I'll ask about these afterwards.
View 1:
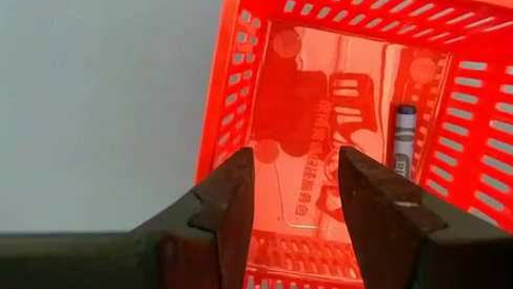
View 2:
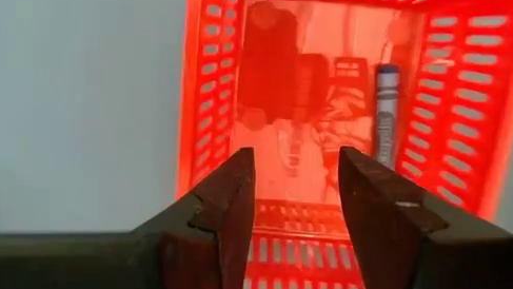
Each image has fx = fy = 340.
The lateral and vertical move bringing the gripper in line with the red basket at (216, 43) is 0.030 m left and 0.033 m up.
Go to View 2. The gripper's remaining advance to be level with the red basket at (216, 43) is 0.034 m.
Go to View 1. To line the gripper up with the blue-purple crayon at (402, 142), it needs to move 0.050 m right.
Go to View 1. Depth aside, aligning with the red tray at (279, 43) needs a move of 0.006 m left and 0.029 m up.
